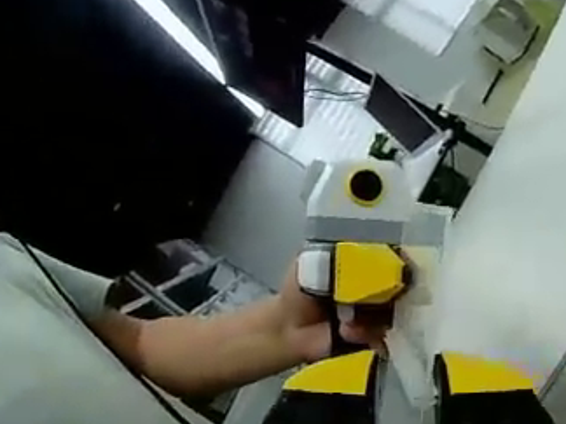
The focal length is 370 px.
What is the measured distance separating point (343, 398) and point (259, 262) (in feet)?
14.79

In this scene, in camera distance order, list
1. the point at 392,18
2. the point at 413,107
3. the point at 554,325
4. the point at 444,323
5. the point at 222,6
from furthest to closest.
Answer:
the point at 392,18 > the point at 413,107 > the point at 222,6 > the point at 444,323 > the point at 554,325

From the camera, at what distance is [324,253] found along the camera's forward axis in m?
0.19

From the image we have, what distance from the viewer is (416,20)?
4.00 m

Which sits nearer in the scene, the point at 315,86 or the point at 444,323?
the point at 444,323

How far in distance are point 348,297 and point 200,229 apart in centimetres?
465.7

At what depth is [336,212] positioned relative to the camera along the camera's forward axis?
0.25m

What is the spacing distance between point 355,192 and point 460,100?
4.45m

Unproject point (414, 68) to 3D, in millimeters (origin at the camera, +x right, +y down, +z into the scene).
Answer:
(1567, -1790, 4097)

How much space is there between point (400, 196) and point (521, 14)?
4665 millimetres

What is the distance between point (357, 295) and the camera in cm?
14.6

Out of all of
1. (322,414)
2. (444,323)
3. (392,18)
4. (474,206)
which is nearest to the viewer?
(322,414)

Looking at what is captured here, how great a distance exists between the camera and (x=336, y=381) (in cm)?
8.7

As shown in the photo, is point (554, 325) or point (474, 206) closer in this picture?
point (554, 325)

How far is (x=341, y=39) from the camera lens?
4.26m

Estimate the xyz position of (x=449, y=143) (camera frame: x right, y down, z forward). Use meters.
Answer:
(0.395, -0.164, 0.805)

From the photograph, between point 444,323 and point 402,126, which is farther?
point 402,126

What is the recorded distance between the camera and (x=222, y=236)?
15.104ft

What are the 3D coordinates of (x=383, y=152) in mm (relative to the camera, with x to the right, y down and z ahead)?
(805, -482, 2864)

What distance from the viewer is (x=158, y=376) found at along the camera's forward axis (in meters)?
0.37

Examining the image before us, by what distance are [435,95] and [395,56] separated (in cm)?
71.3

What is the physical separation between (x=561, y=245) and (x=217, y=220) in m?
4.43

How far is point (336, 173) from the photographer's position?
25.1 cm
